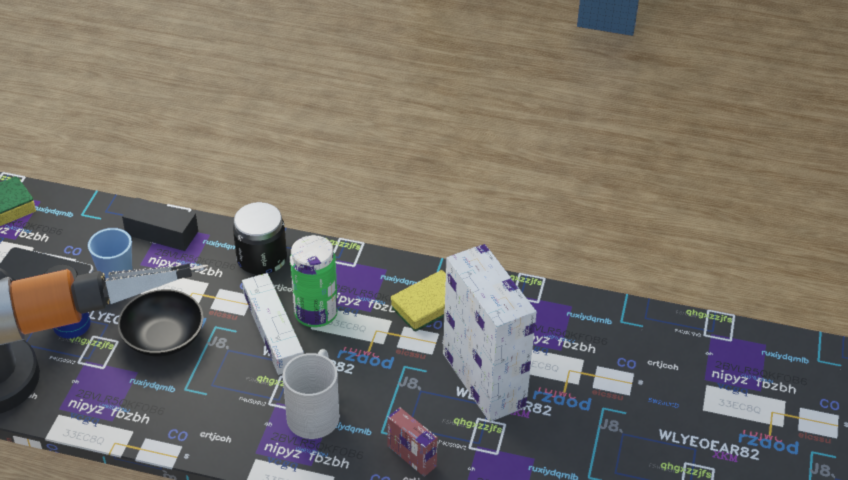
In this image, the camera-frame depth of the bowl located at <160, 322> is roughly 2.2 m.
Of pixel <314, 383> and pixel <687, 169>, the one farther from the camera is pixel <687, 169>.
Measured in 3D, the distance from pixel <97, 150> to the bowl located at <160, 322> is 1.6 m.
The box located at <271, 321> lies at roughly 2.2 m from the camera.
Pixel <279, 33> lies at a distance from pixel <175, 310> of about 2.0 m.
